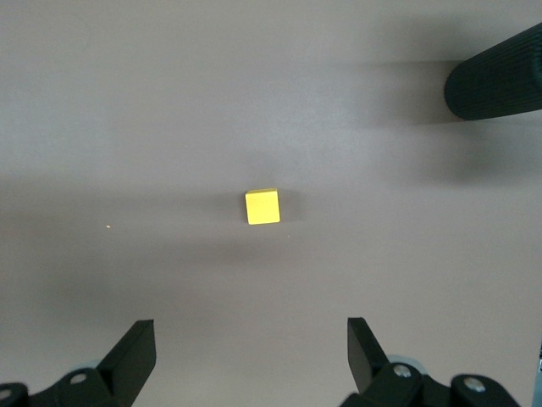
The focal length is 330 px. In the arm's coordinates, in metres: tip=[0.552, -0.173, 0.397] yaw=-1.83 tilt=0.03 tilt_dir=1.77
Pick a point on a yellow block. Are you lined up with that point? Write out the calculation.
Yellow block: pixel (262, 201)
Spot straight below the gripper: (270, 213)
Gap right in the image ≈ -0.011 m
Gap up in the image ≈ 0.020 m
Image right, in the arm's axes = (cos(yaw), sin(yaw)) = (cos(-1.83), sin(-1.83)) = (-0.256, -0.967)
Image up, in the arm's axes = (-sin(yaw), cos(yaw)) = (0.967, -0.256)
Move = gap right × image right + gap up × image up = -0.011 × (-0.256, -0.967) + 0.020 × (0.967, -0.256) = (0.022, 0.006) m
New position = tip + move = (0.552, -0.173) + (0.022, 0.006) = (0.574, -0.167) m
Length of the move = √(0.022² + 0.006²) = 0.023 m
Lined up (within 0.02 m)? 0.023 ≥ 0.02, so no
